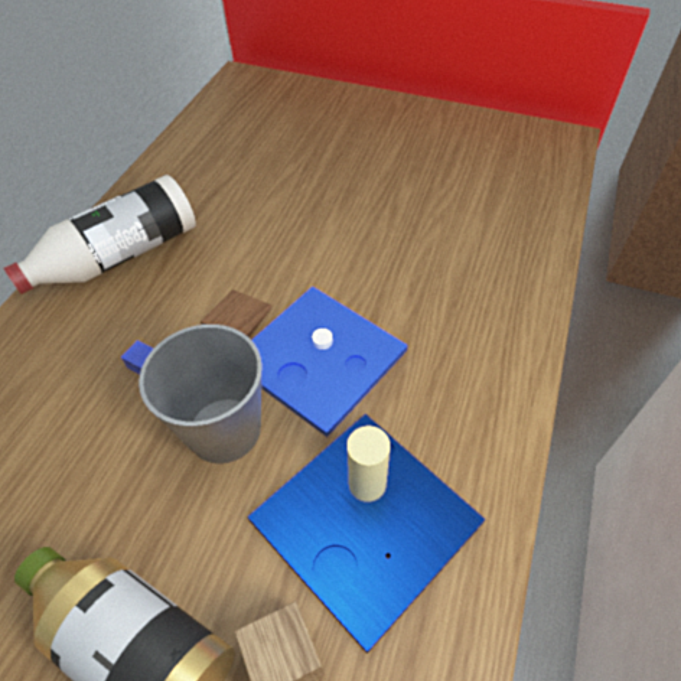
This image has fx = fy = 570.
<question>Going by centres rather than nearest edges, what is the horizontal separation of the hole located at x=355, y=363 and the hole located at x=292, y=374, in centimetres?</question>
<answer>6.0</answer>
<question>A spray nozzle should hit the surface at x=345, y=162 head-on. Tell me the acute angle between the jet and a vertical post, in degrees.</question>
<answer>0</answer>
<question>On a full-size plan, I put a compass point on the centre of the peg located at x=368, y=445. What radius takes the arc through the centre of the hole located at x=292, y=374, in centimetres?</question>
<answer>12.6</answer>
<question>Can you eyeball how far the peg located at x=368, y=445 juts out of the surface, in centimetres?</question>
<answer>6.9</answer>
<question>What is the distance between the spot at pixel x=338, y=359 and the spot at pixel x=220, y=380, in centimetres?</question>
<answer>11.0</answer>
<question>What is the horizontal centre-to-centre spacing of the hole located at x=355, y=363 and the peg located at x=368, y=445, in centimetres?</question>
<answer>11.8</answer>
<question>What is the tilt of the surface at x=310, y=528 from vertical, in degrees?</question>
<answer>90</answer>
